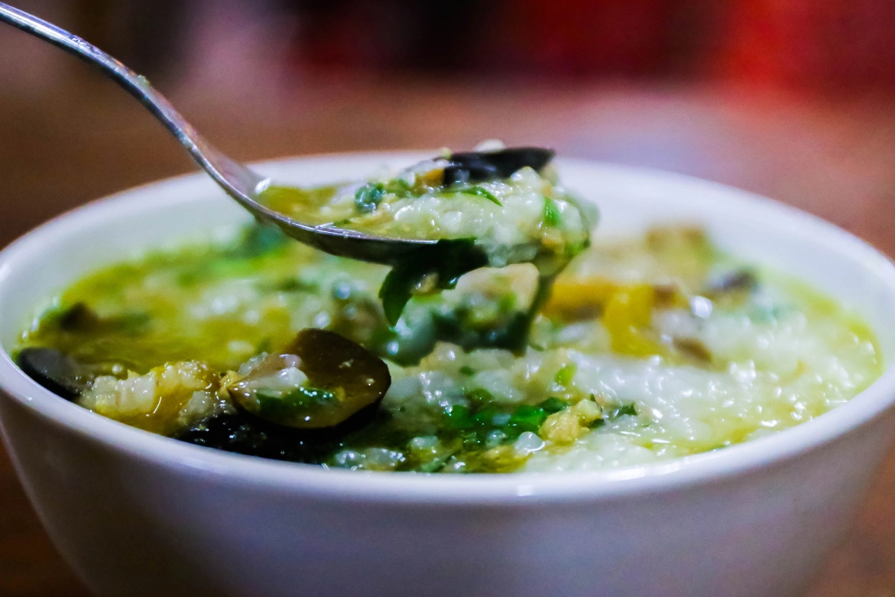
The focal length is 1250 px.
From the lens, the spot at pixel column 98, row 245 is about 23.7cm away.
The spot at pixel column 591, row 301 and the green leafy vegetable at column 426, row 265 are 5.1cm apart.
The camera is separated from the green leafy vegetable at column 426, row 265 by 19.6cm.
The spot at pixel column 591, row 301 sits 23.7cm from the camera.
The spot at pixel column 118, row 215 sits 24.3cm from the camera.
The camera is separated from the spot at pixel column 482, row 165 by 21.3cm.
